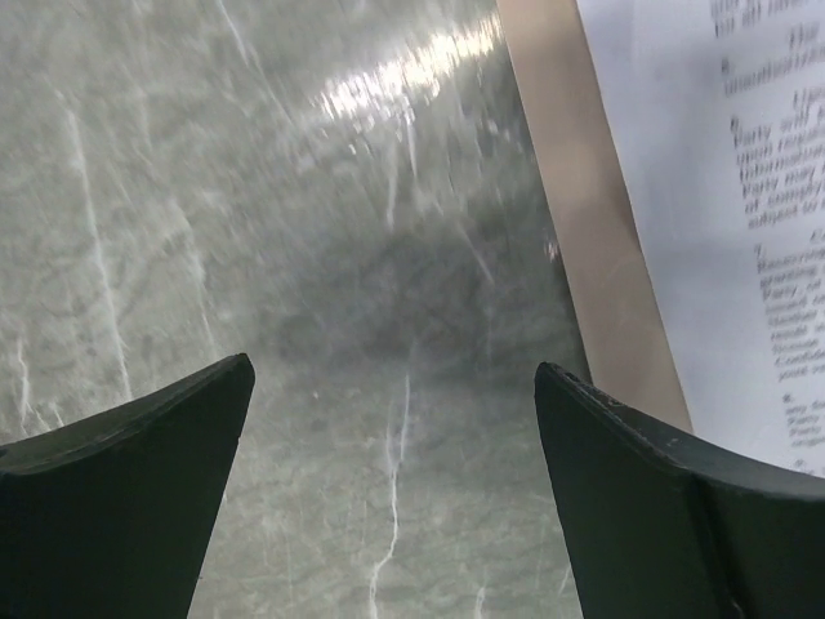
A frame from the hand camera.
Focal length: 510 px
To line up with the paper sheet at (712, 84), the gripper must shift right.
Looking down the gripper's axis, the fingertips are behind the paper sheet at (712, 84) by four centimetres.
